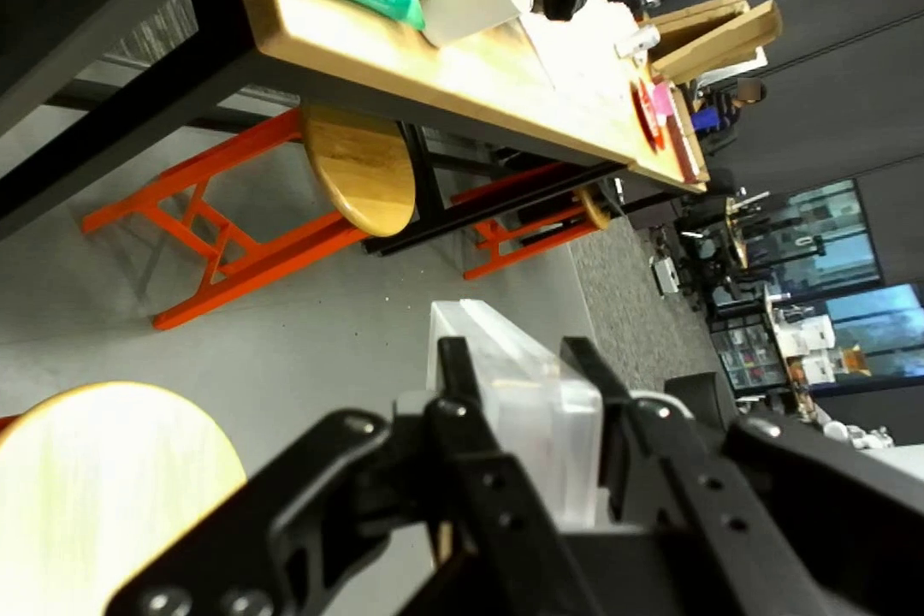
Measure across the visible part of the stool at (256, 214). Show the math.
Real size ≈ 27.0 cm
Edges: (225, 141), (282, 276)
Apparent size = √((282 - 225)² + (276 - 141)²) = 147 px
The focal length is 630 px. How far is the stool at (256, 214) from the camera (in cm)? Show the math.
Depth = focal length × real size / apparent size = 630 × 27.0 / 147 = 115.7 cm
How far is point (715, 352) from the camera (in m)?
5.58
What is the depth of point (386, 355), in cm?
208.2
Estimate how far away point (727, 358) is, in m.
5.34
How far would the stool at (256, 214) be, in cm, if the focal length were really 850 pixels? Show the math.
Depth = focal length × real size / apparent size = 850 × 27.0 / 147 = 156.1 cm
